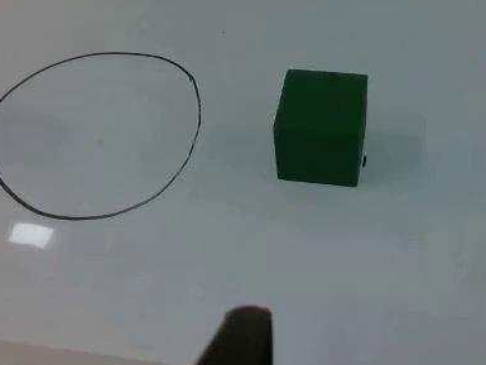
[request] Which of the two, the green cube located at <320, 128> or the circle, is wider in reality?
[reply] The circle
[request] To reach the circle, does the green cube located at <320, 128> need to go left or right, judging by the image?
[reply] Left
